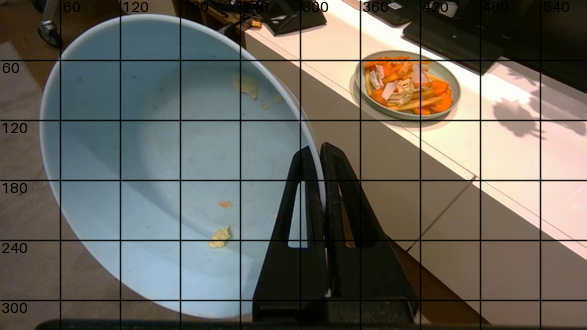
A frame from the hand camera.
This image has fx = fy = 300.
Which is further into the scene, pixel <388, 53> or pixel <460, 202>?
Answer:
pixel <388, 53>
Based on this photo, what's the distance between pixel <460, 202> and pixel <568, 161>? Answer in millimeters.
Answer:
190
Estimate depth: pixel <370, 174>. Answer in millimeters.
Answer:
642
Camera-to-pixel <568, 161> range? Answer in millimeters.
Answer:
487
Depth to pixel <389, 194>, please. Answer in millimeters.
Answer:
628
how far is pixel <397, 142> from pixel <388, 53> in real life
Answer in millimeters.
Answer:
207
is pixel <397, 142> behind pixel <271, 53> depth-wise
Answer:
no
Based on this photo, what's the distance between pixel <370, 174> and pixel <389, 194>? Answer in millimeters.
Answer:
57
